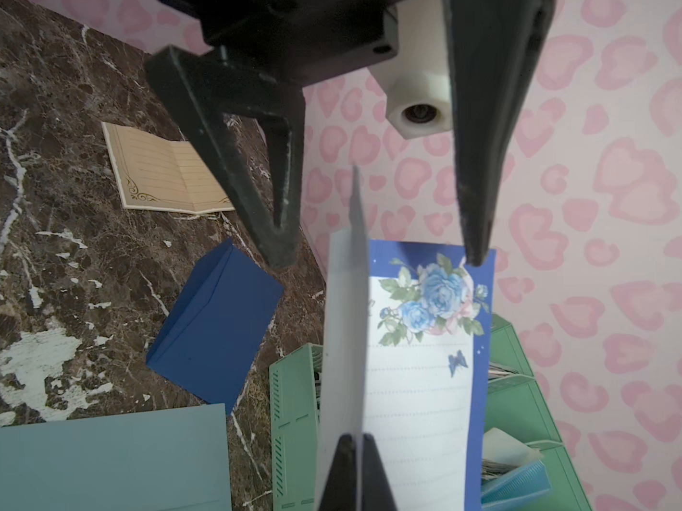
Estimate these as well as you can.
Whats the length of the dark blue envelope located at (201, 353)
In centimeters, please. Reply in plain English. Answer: Maybe 21.1 centimetres.
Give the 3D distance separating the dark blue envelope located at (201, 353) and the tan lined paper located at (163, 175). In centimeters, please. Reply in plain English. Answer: They're about 25.9 centimetres apart.
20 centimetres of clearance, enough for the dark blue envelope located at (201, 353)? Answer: Yes.
